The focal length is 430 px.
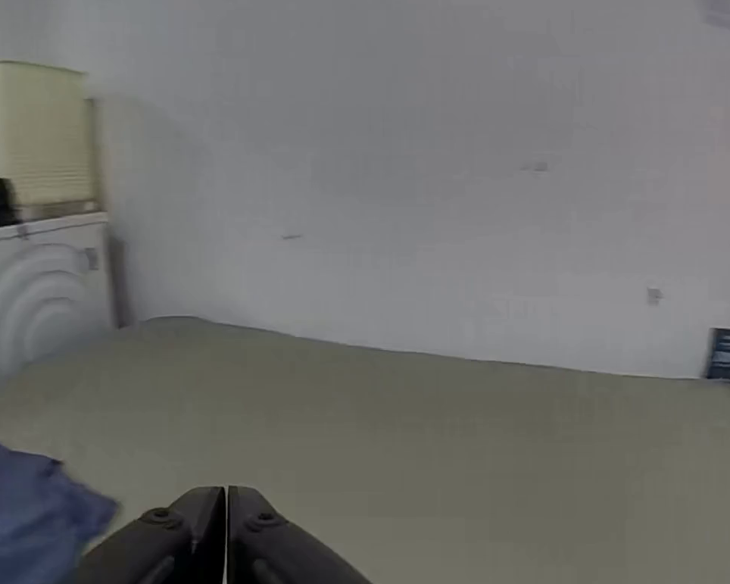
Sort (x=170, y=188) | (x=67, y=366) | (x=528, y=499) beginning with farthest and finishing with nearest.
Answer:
1. (x=170, y=188)
2. (x=67, y=366)
3. (x=528, y=499)

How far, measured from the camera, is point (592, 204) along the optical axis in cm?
98.2

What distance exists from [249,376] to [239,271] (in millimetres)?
433

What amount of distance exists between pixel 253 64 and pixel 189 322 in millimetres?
793

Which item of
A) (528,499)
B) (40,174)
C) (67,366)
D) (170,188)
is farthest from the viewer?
(170,188)

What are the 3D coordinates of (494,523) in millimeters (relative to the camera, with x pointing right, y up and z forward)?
(180, -278, 488)

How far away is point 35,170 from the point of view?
0.938 meters

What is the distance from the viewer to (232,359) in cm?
96.9

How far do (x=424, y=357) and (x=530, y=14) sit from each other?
899 millimetres

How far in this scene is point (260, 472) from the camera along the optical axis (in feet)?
1.804

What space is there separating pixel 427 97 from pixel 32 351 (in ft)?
3.996

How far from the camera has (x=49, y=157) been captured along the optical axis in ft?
3.241

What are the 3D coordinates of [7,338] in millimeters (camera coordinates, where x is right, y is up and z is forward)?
(-869, -116, 795)

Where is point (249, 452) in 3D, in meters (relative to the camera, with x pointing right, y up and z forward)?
(-0.162, -0.241, 0.598)

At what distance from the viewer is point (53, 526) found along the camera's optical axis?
352mm

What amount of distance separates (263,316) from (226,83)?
692 mm

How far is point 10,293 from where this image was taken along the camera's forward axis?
80.4cm

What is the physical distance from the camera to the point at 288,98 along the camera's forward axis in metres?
1.080

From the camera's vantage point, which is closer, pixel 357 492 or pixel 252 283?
pixel 357 492

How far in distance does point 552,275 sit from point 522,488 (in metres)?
0.614

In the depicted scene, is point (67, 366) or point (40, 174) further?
point (40, 174)

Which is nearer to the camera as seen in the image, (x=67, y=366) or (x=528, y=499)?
(x=528, y=499)

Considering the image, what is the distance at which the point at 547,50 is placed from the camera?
0.925 meters
